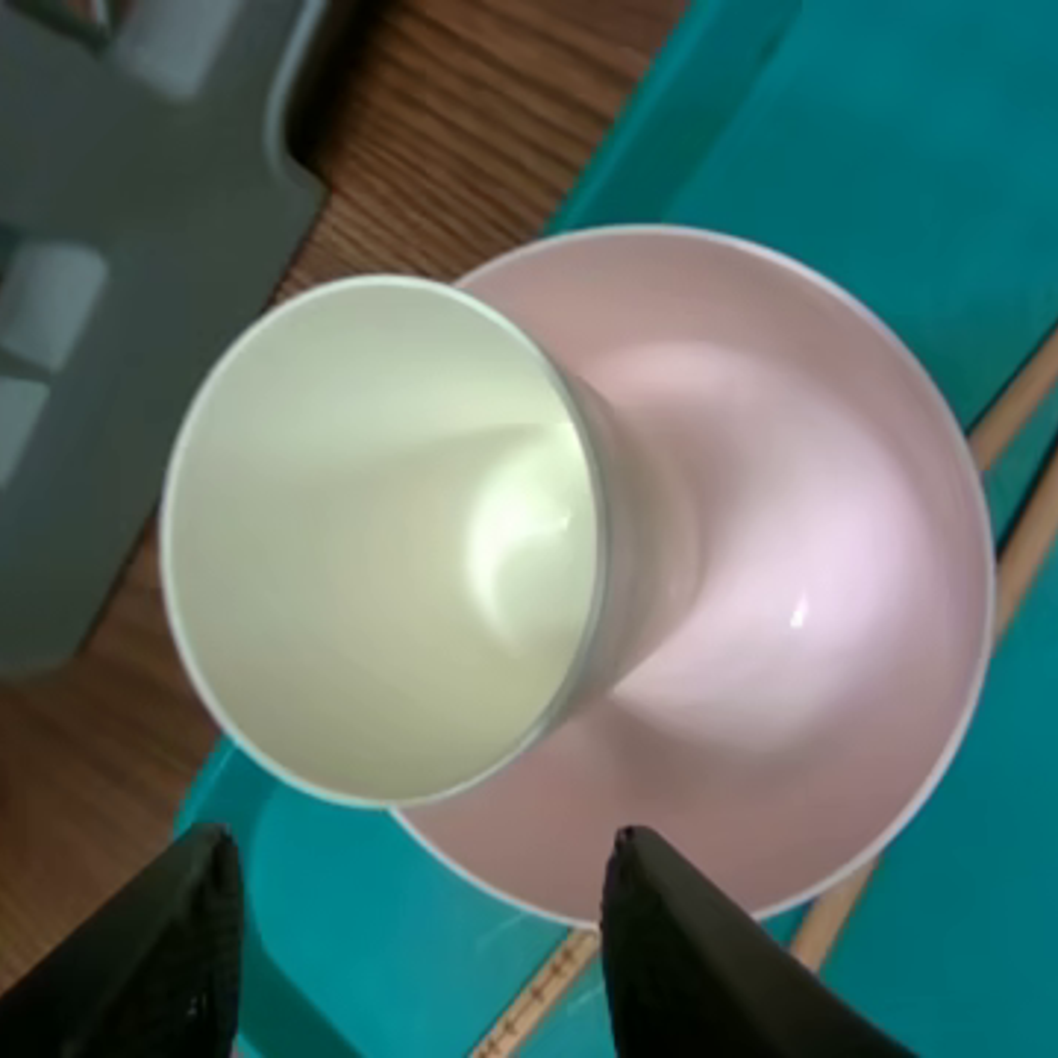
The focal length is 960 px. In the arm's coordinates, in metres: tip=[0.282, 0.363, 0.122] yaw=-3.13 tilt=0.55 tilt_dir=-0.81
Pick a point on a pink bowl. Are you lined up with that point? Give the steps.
Pink bowl: at (768, 745)
Spot straight below the gripper: (514, 782)
Error right in the image ≈ 0.028 m
Error up in the image ≈ -0.008 m (as if seen from straight overhead; perspective puts the point's pixel above the landing spot)
Image right, in the arm's axes = (cos(yaw), sin(yaw)) = (cos(-3.13), sin(-3.13)) = (-1.000, -0.012)
Image up, in the arm's axes = (-sin(yaw), cos(yaw)) = (0.012, -1.000)
Move = error right · image right + error up · image up = 0.028 · (-1.000, -0.012) + (-0.008) · (0.012, -1.000) = (-0.028, 0.008) m
New position = tip + move = (0.282, 0.363) + (-0.028, 0.008) = (0.254, 0.371) m
Distance to move = √((-0.028)² + 0.008²) = 0.029 m
Lined up (within 0.02 m)? 0.029 ≥ 0.02, so no
